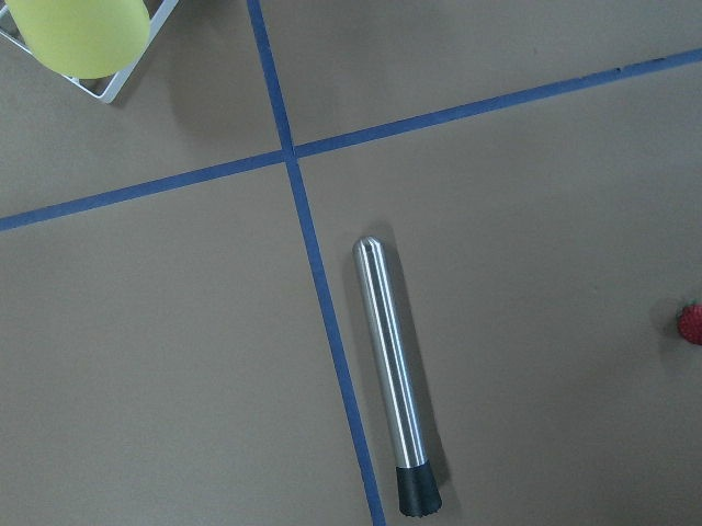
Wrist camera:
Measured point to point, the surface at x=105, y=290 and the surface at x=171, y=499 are 17cm apart.
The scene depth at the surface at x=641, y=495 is 40cm.
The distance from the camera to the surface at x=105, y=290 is 40cm.
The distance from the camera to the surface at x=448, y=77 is 40cm.
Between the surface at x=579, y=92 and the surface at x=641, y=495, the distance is 32cm.
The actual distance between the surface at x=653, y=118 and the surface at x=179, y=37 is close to 37cm.
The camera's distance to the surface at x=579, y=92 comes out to 40cm.
